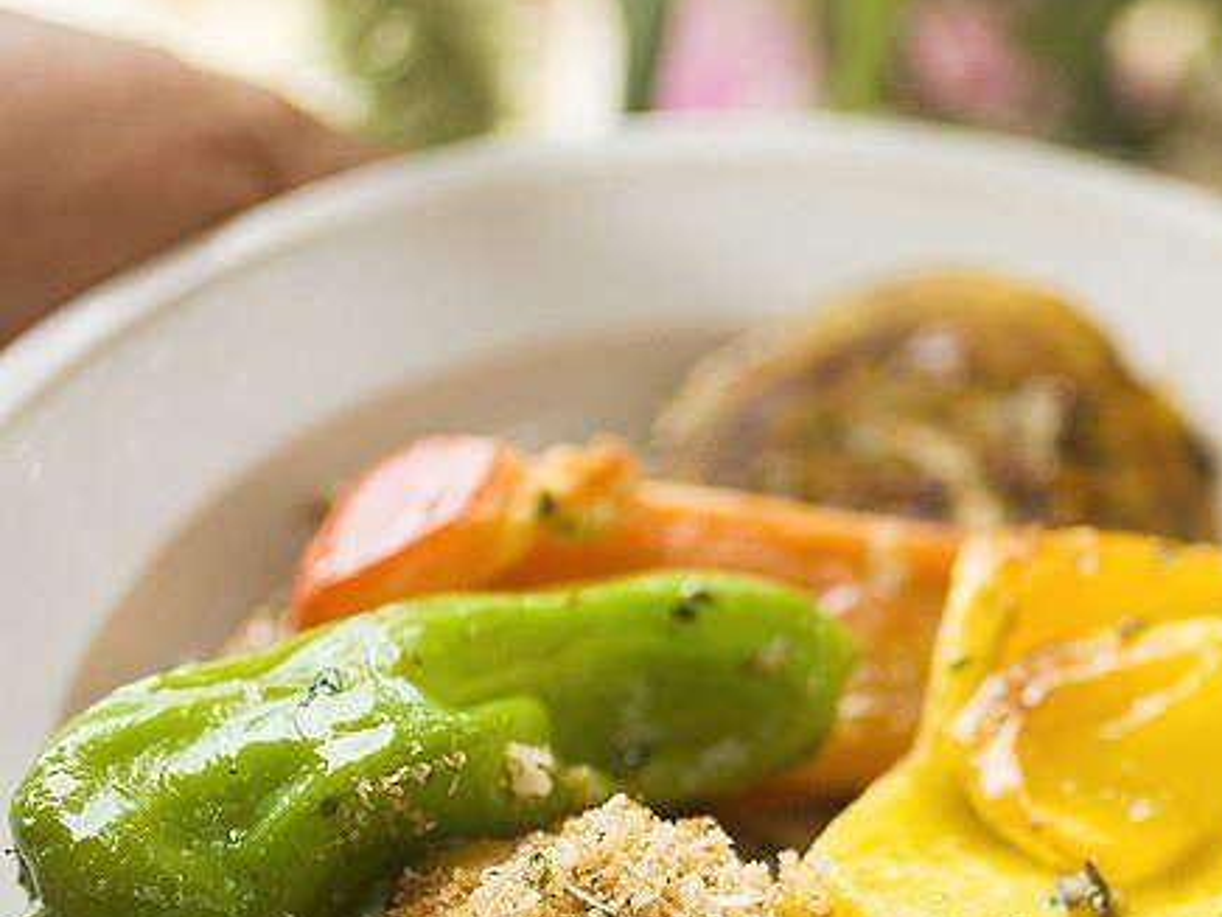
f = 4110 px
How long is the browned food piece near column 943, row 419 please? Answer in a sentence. At its longest, the browned food piece near column 943, row 419 measures roughly 0.081 meters.
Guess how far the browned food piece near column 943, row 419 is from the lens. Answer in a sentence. The distance from the camera to the browned food piece near column 943, row 419 is 0.634 meters.
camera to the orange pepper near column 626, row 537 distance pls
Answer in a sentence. As far as I can tell, the orange pepper near column 626, row 537 is 0.590 meters from the camera.
